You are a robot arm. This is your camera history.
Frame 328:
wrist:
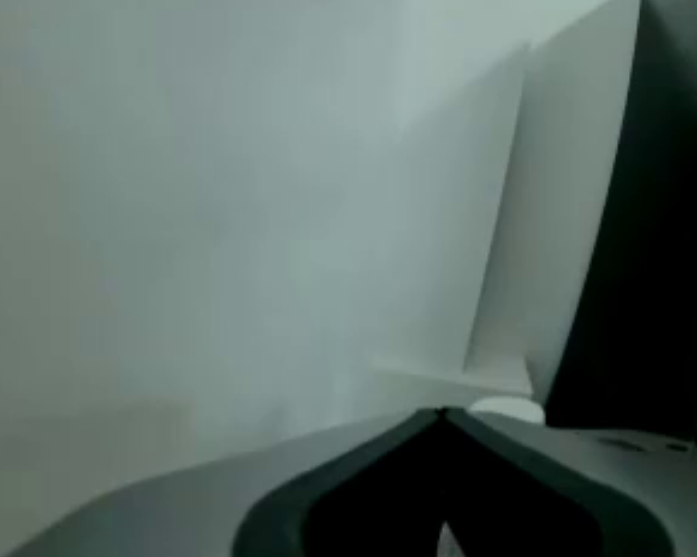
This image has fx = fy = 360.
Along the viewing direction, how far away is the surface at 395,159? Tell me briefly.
That's 39.4 cm.
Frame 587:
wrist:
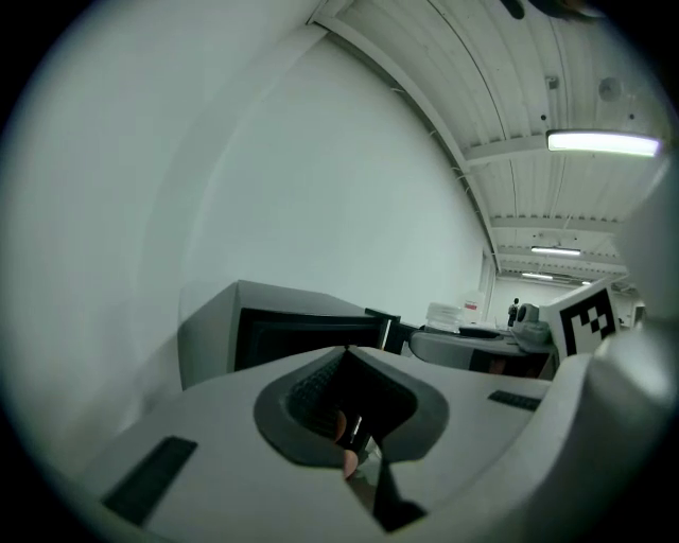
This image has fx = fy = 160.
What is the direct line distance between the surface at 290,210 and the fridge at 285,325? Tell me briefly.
Close to 47.4 cm.
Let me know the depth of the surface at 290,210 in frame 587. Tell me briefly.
59.6 cm.
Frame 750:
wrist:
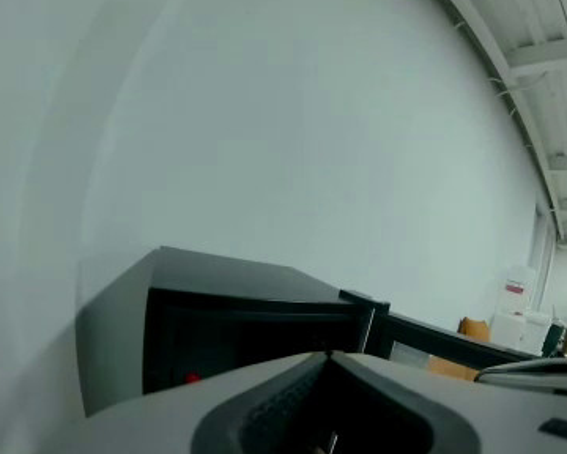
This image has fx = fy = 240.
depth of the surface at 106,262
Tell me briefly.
Looks like 52.3 cm.
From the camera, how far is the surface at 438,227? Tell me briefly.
Around 107.4 cm.
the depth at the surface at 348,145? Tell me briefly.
Roughly 79.0 cm.
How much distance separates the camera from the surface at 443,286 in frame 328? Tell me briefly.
Roughly 43.4 cm.
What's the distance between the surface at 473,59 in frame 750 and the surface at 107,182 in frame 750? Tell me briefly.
Best guess: 211.1 cm.
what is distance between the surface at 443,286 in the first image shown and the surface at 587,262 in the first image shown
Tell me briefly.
They're about 23.1 cm apart.
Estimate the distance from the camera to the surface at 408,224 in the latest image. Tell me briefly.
Roughly 96.4 cm.
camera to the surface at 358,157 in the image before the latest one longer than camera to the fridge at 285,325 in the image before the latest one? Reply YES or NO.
YES
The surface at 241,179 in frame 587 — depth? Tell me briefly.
Looks like 47.2 cm.
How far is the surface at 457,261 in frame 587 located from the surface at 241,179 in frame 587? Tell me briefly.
My estimate is 217.0 cm.
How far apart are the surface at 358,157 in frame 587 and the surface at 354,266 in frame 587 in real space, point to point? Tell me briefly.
I'd say 59.0 cm.
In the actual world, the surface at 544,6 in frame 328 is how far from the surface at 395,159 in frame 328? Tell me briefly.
About 29.4 cm.
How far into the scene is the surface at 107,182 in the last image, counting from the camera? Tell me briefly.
About 50.3 cm.
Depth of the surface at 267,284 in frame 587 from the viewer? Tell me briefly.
56.5 cm, roughly.
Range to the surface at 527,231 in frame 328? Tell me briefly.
It's 45.8 cm away.
